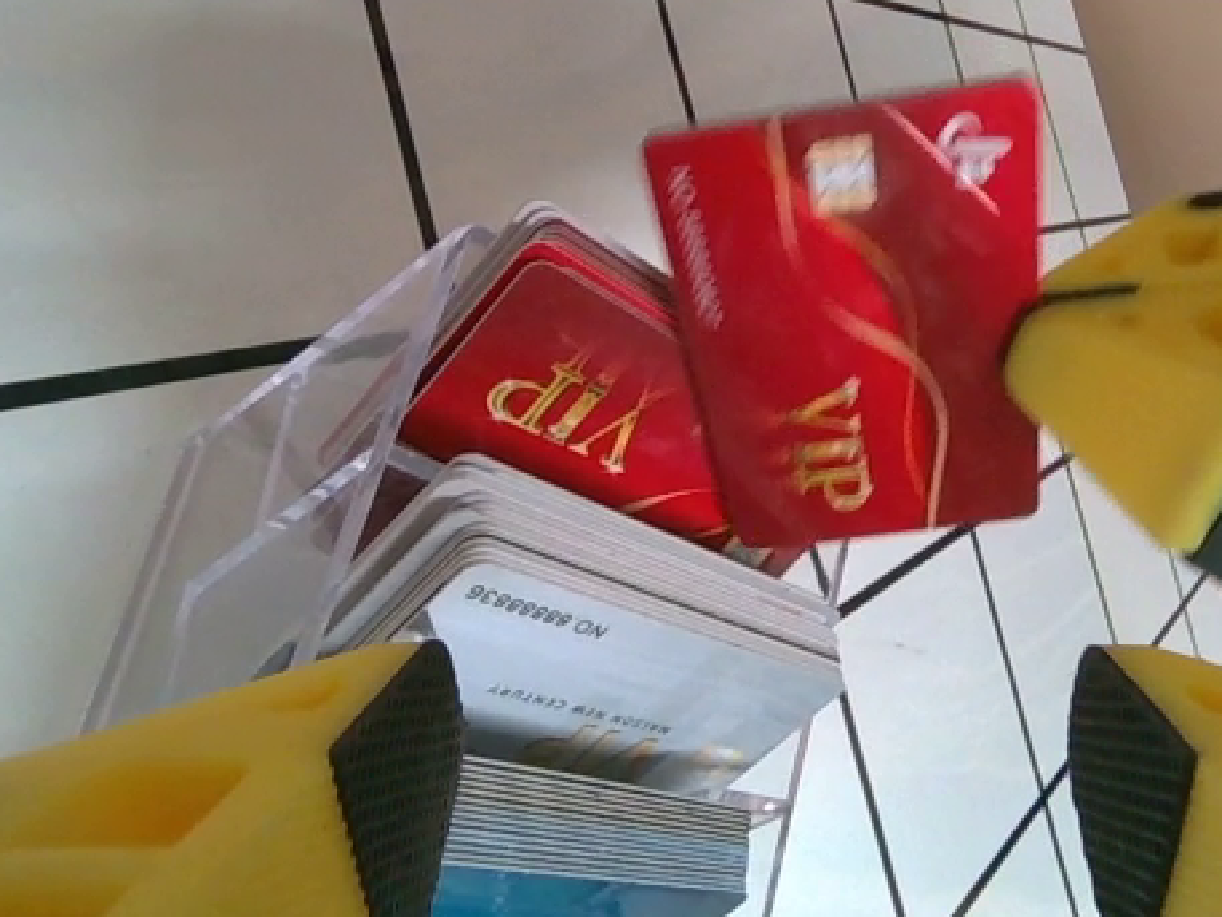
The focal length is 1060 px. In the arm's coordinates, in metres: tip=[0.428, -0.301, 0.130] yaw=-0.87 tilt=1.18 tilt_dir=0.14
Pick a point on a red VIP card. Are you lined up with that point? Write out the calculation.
Red VIP card: at (851, 247)
Spot straight below the gripper: (156, 732)
Offset right in the picture ≈ 0.036 m
Offset up in the picture ≈ 0.063 m
Picture right, in the arm's axes = (cos(yaw), sin(yaw)) = (cos(-0.87), sin(-0.87)) = (0.645, -0.764)
Picture up, in the arm's axes = (-sin(yaw), cos(yaw)) = (0.764, 0.645)
Move = offset right × picture right + offset up × picture up = 0.036 × (0.645, -0.764) + 0.063 × (0.764, 0.645) = (0.071, 0.013) m
New position = tip + move = (0.428, -0.301) + (0.071, 0.013) = (0.499, -0.288) m
Distance to move = √(0.071² + 0.013²) = 0.072 m
Lined up (within 0.02 m)? 0.072 ≥ 0.02, so no
